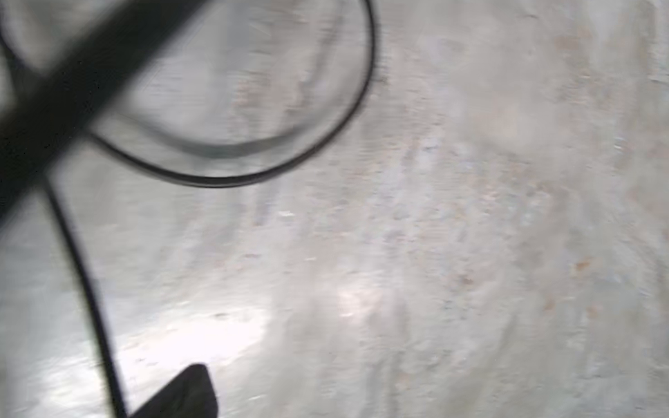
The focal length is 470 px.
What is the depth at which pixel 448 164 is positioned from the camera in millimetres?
197

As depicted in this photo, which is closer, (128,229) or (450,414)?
(128,229)

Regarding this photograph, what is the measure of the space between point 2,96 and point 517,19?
182 millimetres

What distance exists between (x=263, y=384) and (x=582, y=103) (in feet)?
0.592

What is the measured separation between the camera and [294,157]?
0.188 meters

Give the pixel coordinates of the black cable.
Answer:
(372,31)

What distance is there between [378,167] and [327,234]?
1.29 inches

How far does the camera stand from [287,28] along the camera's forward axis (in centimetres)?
17.1

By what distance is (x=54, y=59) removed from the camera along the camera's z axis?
0.549ft

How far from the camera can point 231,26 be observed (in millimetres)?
169

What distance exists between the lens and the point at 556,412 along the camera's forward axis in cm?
25.4

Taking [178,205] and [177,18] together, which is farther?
[178,205]

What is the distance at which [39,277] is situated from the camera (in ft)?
0.626

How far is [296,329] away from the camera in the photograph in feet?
0.699

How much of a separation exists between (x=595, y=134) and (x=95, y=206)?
206 mm

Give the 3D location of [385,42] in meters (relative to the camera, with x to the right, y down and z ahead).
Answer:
(0.020, -0.061, 0.176)

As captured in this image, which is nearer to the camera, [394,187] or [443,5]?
[443,5]

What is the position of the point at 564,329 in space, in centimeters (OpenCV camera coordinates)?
(12.1, 6.0, 23.7)
